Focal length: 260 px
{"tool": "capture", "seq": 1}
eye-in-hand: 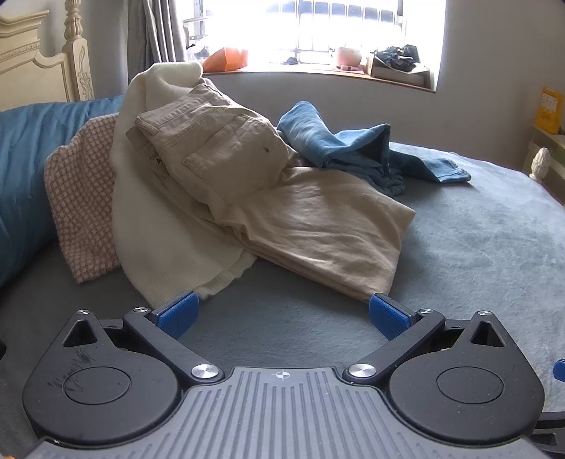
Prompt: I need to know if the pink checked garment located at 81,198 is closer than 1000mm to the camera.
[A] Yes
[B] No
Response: [A] Yes

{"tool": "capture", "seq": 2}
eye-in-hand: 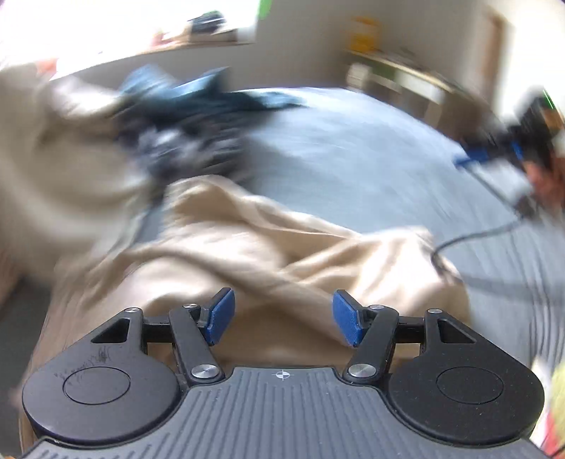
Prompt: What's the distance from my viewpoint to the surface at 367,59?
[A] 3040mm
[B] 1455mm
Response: [B] 1455mm

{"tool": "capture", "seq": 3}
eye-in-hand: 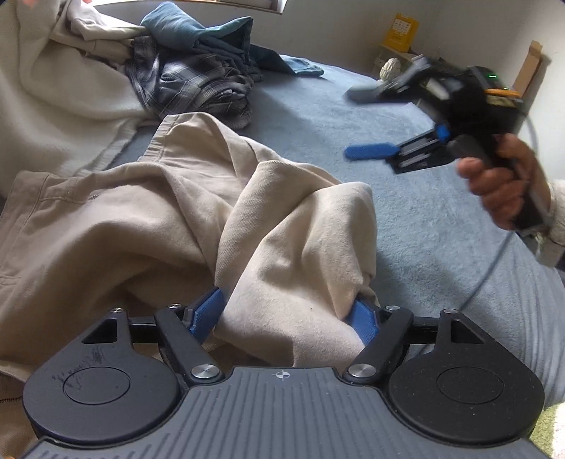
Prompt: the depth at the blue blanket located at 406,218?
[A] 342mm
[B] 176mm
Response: [A] 342mm

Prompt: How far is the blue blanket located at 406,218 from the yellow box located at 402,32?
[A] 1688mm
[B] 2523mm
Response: [A] 1688mm

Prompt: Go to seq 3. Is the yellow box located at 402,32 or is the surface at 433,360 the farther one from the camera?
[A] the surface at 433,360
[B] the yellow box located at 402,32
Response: [B] the yellow box located at 402,32

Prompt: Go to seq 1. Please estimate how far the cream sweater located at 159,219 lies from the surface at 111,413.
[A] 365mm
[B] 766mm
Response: [A] 365mm

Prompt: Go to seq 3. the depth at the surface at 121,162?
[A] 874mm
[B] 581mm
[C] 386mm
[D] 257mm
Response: [D] 257mm

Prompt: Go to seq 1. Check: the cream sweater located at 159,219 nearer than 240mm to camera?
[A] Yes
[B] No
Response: [B] No

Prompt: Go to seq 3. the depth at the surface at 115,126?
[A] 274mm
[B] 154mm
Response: [A] 274mm

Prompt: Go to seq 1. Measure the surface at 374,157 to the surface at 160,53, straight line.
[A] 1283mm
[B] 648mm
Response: [A] 1283mm

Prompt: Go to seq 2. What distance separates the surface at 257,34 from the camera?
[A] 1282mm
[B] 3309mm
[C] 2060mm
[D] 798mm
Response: [A] 1282mm

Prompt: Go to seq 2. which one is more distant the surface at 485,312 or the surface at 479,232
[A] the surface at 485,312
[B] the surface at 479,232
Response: [B] the surface at 479,232

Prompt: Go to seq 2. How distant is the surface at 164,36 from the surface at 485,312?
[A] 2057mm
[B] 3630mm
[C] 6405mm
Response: [A] 2057mm

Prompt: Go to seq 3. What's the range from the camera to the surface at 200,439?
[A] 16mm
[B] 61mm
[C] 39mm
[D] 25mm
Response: [C] 39mm

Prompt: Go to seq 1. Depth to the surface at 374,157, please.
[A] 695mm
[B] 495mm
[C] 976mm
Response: [B] 495mm

